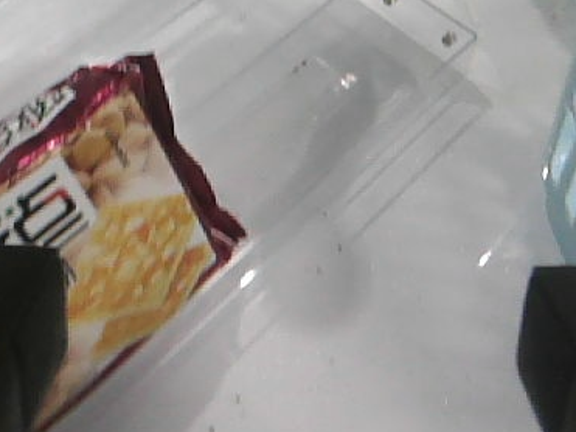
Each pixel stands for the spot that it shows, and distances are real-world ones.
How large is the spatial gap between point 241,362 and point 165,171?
4.05 inches

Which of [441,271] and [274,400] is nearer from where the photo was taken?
[274,400]

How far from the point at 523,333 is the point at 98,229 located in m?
0.215

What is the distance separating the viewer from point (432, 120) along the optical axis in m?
0.418

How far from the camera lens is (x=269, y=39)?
447 mm

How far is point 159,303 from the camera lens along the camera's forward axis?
1.124ft

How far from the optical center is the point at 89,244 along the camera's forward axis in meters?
0.297

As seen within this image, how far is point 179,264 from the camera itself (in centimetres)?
34.0

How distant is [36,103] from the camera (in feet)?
0.932

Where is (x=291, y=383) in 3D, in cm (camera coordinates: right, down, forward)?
(0.2, 7.5, 35.6)

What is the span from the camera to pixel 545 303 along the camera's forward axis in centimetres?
10.3

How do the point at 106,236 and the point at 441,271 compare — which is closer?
the point at 106,236

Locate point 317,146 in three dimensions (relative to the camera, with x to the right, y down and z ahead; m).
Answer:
(0.016, -0.037, 0.412)

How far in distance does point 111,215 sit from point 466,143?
20.4 cm

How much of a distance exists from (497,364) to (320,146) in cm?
14.2

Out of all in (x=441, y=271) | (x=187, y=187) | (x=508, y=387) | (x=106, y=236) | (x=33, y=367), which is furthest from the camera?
(x=441, y=271)

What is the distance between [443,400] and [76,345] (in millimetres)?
160

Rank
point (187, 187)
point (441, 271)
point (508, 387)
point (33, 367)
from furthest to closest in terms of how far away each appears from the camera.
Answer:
point (441, 271), point (508, 387), point (187, 187), point (33, 367)

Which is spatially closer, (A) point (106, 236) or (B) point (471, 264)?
(A) point (106, 236)

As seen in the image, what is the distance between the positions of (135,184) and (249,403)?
0.382ft

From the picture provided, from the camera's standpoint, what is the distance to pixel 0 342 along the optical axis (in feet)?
0.288

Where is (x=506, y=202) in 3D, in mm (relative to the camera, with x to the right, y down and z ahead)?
(113, -7, 393)

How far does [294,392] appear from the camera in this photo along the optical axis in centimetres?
35.4
